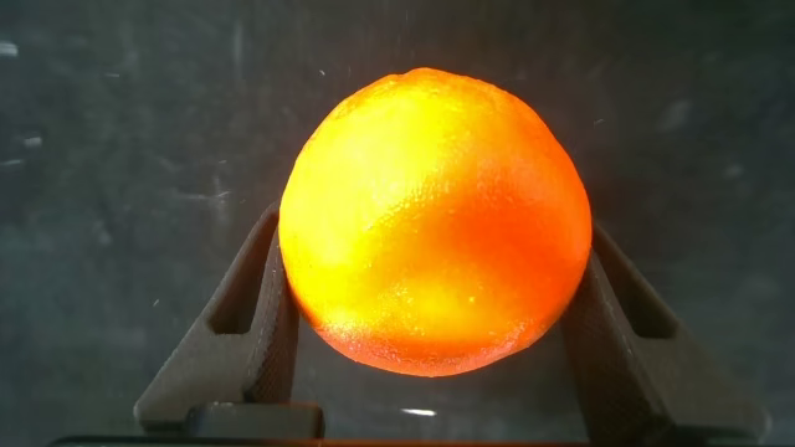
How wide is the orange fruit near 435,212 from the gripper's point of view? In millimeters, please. 69 mm
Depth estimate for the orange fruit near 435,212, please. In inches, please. 3.0 in
